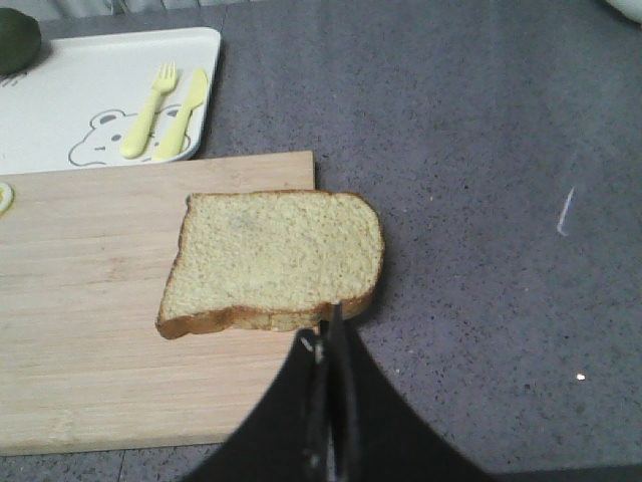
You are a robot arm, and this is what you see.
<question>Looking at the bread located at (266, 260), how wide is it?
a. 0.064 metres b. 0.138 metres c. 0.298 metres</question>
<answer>b</answer>
